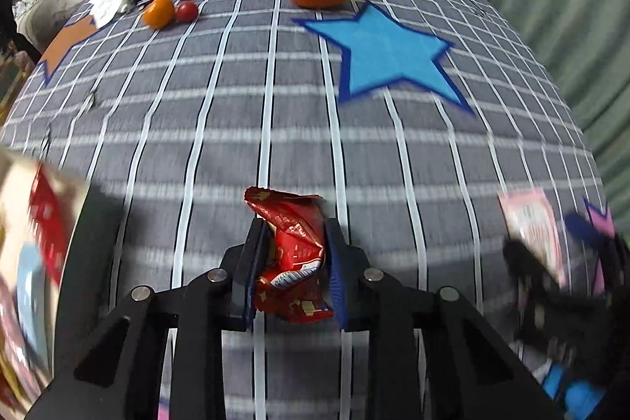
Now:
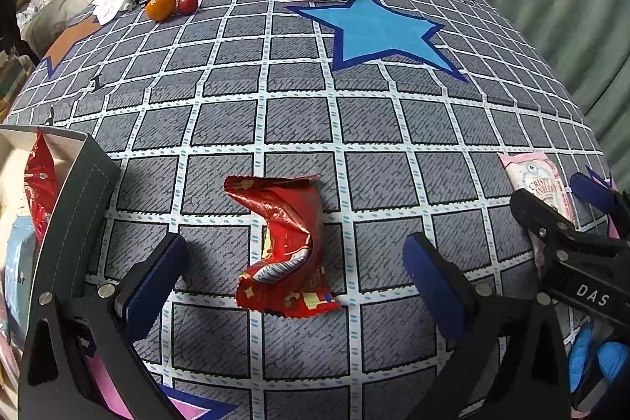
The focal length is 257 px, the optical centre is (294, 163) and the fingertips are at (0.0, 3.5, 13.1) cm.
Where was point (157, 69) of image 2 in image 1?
[156, 88]
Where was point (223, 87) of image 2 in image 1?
[225, 118]
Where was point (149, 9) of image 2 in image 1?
[146, 17]
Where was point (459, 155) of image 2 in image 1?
[459, 196]
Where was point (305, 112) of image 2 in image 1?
[309, 152]
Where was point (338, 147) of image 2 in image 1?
[341, 192]
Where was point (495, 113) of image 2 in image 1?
[499, 150]
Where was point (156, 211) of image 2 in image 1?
[161, 246]
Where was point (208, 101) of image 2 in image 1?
[210, 135]
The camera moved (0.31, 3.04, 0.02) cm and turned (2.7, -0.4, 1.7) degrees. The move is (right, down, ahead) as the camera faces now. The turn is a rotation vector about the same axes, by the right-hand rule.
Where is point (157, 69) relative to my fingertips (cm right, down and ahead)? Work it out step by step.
In image 1: (156, 88)
Lens distortion: too large to triangulate
Estimated depth ≈ 17.8 cm
Right of the camera ≈ -11.2 cm
Down from the camera ≈ -7.7 cm
From the fingertips = (right, down, depth) - fingertips = (-11.2, -7.7, 17.8) - (0.0, 3.5, 13.1) = (-11.2, -11.2, 4.7) cm
Between the fingers? no
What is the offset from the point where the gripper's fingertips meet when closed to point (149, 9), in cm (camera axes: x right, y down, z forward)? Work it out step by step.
In image 1: (146, 17)
Lens distortion: too large to triangulate
Estimated depth ≈ 20.8 cm
Right of the camera ≈ -15.8 cm
Down from the camera ≈ -16.7 cm
From the fingertips = (right, down, depth) - fingertips = (-15.8, -16.7, 20.8) - (0.0, 3.5, 13.1) = (-15.8, -20.2, 7.7) cm
Between the fingers? no
